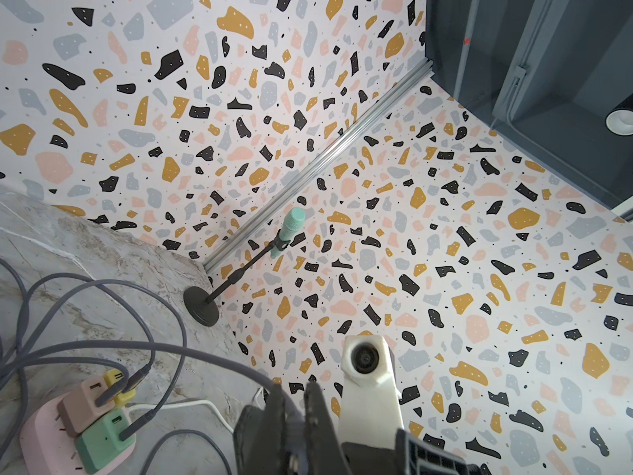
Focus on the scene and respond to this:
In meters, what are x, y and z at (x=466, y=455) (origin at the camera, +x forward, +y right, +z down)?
(0.579, 0.314, 0.431)

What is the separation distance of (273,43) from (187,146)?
282 mm

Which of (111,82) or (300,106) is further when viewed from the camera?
(300,106)

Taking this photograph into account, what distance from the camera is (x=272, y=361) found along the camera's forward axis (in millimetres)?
742

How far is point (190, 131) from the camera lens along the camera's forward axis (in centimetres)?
58.0

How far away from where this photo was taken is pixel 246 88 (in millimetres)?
598

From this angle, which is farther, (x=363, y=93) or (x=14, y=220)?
(x=363, y=93)

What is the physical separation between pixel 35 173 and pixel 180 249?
38.7 centimetres

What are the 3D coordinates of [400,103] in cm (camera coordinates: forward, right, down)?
(88.8, 26.0, -39.6)

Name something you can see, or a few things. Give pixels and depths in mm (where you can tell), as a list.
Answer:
- white cord [170, 405]
- pink power strip [40, 436]: 235 mm

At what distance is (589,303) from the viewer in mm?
616

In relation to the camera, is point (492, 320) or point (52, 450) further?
point (492, 320)

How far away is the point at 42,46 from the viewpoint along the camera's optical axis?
1.186 feet

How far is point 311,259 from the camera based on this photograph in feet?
2.646

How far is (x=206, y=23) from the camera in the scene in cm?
47.6

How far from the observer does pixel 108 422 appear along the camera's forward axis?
0.839 feet

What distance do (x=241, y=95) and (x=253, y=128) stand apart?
8.4 cm

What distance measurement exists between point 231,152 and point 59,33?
357 millimetres
